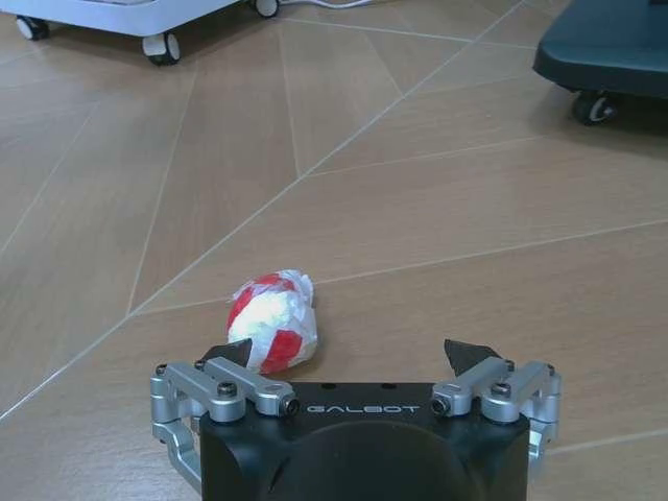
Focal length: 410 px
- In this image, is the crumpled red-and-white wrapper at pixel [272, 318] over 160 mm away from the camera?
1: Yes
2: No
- 1
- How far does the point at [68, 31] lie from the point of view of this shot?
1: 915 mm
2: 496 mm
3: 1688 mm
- 1
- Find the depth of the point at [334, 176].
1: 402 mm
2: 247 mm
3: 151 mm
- 1
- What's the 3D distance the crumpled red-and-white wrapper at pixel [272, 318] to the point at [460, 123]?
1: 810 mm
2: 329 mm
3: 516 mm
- 2
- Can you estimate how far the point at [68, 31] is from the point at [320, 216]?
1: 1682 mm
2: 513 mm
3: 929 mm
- 3
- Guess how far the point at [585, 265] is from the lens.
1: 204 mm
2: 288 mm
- 2
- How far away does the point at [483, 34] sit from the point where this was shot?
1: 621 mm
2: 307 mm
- 1
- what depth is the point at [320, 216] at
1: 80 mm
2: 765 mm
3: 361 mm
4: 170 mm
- 3
